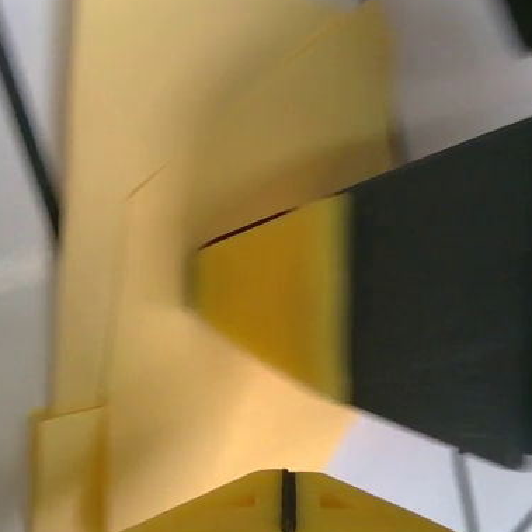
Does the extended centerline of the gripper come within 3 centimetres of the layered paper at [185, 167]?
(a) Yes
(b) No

(b)

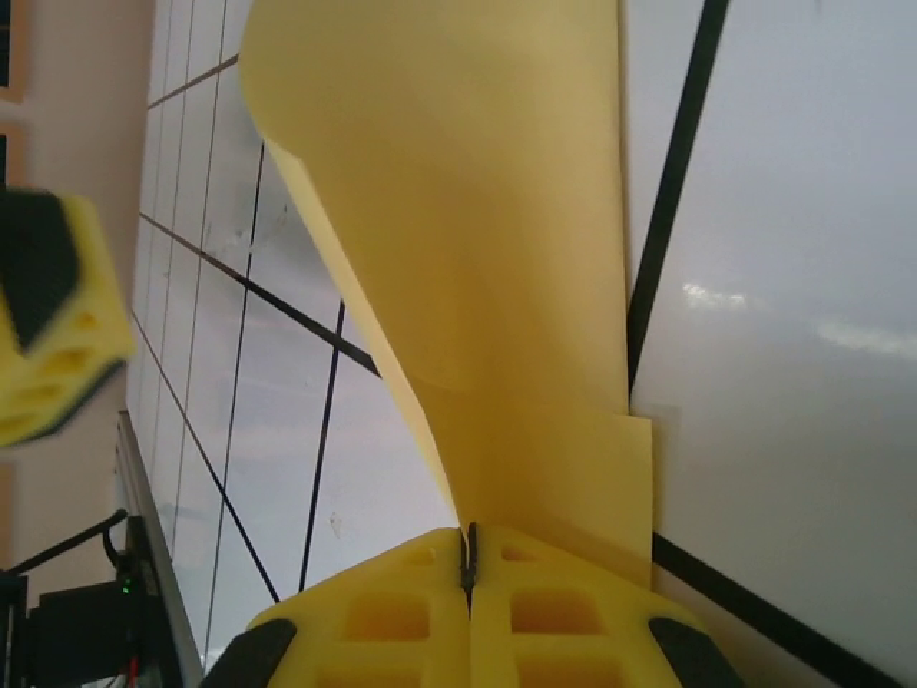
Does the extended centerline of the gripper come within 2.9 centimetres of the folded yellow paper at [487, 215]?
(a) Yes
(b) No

(b)

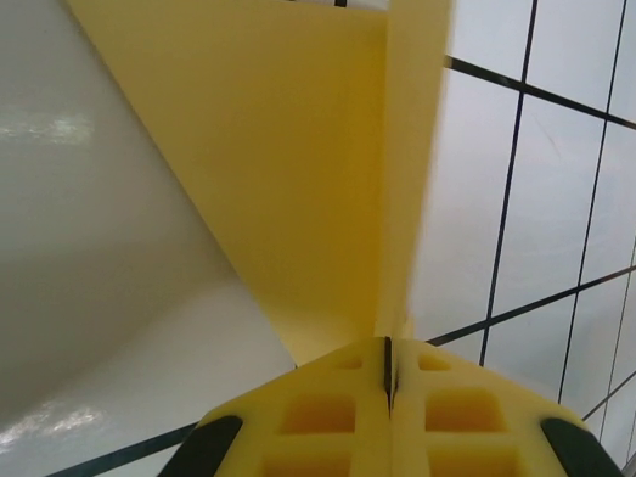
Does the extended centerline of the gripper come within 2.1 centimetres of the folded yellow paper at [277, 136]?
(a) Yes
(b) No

(b)

